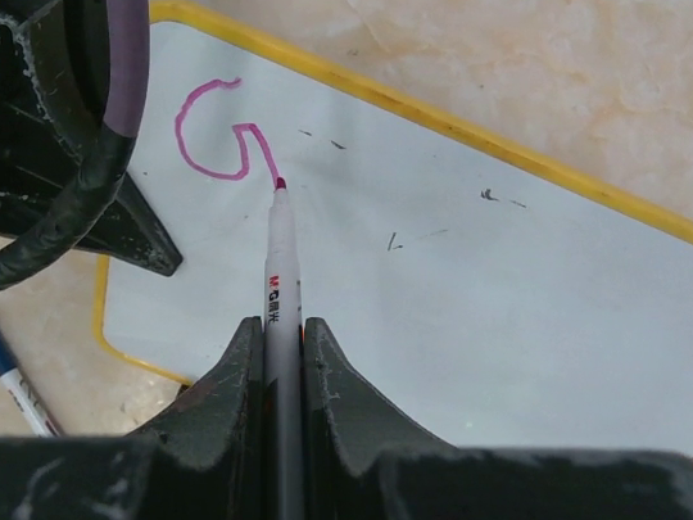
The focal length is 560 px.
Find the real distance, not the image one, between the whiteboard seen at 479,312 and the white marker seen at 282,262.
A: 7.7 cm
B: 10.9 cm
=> B
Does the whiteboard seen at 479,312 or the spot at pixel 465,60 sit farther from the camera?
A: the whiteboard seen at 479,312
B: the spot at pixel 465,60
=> B
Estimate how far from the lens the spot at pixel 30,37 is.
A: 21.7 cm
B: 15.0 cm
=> B
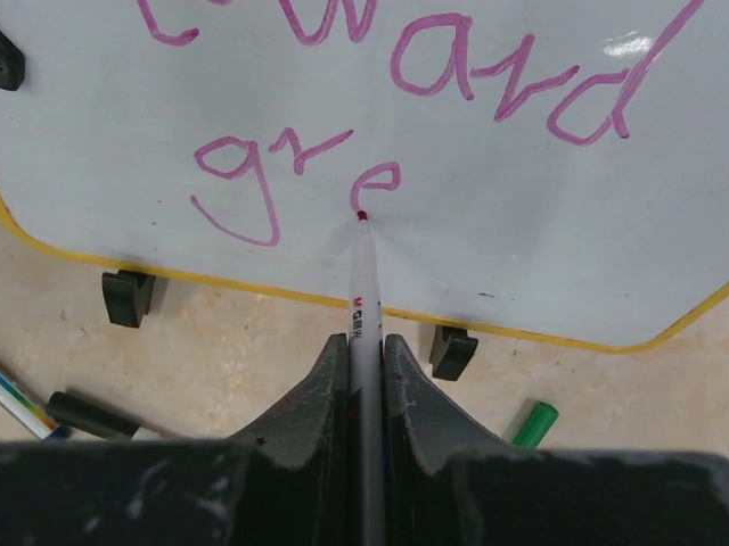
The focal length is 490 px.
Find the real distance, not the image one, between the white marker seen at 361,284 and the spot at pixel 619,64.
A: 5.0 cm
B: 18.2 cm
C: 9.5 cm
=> C
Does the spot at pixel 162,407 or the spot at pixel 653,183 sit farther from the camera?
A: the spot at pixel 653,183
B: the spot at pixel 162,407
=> B
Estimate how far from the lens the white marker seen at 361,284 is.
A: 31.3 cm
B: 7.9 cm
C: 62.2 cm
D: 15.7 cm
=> D
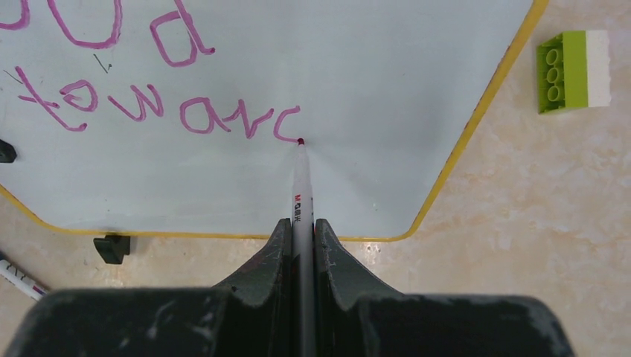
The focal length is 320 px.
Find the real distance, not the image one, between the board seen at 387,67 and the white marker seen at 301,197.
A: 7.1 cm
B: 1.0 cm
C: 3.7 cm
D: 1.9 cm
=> A
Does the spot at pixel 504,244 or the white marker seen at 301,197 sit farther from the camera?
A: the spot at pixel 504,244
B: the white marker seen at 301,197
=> A
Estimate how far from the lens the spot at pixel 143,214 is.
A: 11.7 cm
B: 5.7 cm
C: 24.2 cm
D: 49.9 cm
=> C
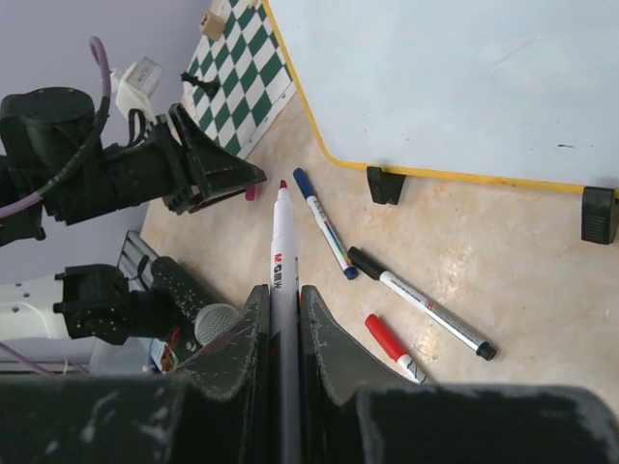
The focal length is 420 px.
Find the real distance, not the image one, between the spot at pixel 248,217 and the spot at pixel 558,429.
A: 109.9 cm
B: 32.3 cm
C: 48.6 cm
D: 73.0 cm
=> C
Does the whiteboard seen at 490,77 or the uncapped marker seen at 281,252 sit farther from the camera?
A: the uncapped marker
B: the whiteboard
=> B
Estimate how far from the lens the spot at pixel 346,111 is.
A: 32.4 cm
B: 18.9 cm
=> A
